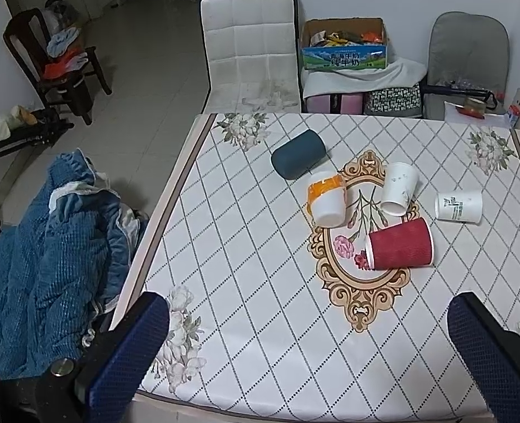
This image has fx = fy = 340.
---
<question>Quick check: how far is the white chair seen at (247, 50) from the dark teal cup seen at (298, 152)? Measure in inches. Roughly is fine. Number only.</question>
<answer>34</answer>
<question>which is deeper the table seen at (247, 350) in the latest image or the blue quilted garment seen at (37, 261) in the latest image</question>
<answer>blue quilted garment</answer>
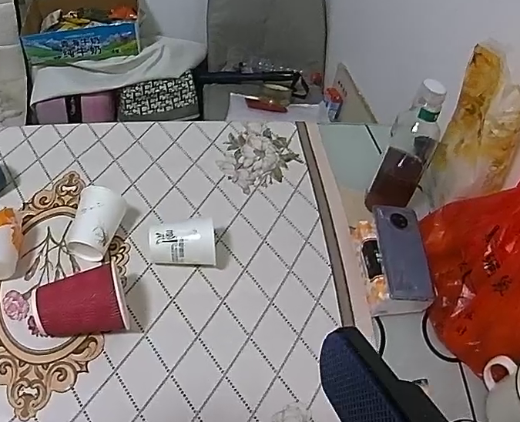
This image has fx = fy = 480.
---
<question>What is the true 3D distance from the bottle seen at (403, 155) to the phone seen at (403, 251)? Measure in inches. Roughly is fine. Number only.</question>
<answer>6</answer>
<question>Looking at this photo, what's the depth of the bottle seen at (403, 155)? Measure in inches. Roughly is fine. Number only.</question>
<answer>28</answer>
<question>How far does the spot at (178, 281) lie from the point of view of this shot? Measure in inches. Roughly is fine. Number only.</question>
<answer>25</answer>
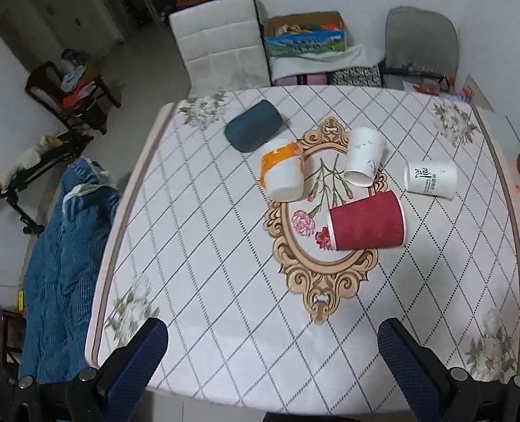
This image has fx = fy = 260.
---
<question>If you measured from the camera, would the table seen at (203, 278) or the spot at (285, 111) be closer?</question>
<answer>table seen at (203, 278)</answer>
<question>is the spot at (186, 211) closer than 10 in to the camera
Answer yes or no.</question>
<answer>No.</answer>
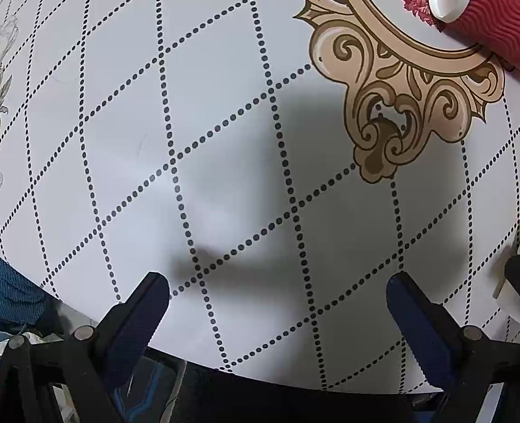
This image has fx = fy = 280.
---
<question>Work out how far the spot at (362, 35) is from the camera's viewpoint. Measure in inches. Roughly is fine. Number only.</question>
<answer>5</answer>
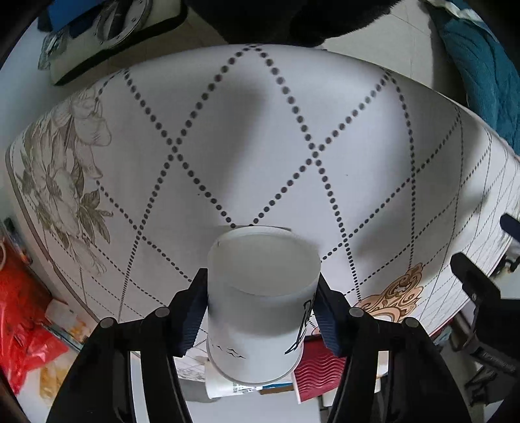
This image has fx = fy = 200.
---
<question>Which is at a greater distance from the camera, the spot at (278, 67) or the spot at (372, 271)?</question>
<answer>spot at (372, 271)</answer>
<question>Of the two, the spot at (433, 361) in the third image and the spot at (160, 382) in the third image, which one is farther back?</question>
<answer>spot at (160, 382) in the third image</answer>
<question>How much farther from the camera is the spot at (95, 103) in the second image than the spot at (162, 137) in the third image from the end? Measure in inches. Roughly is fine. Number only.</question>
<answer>27</answer>
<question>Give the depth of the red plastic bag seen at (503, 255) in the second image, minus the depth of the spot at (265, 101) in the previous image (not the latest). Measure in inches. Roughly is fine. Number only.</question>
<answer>17</answer>
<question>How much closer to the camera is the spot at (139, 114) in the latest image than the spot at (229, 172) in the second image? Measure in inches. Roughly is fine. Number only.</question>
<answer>28</answer>
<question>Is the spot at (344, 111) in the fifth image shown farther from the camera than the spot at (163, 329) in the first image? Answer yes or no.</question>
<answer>No.</answer>
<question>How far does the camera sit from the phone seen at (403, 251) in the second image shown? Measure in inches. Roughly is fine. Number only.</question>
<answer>26</answer>
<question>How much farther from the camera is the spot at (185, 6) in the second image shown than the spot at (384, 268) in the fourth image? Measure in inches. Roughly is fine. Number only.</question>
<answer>50</answer>
